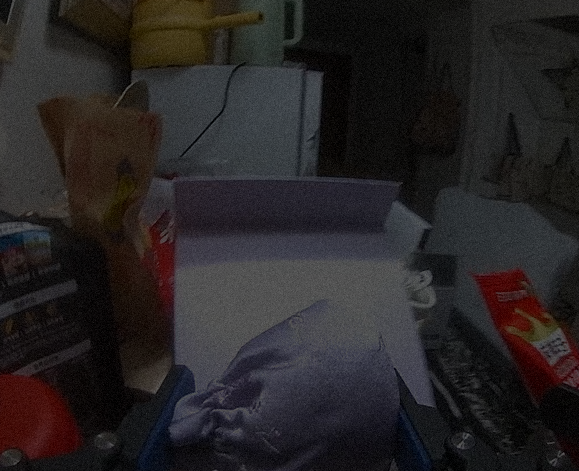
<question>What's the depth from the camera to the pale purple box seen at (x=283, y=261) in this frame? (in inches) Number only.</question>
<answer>12.9</answer>
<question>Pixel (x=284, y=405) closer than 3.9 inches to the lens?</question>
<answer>yes</answer>
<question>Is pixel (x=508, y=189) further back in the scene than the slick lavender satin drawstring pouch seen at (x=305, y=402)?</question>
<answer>yes</answer>
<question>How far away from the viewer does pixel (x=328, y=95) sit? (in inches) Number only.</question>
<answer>144.4</answer>
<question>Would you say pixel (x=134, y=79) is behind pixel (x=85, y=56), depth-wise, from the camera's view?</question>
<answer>yes</answer>
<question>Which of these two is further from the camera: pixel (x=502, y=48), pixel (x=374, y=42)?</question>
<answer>pixel (x=374, y=42)</answer>
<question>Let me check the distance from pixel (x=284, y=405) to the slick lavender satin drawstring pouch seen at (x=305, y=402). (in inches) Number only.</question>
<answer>0.2</answer>
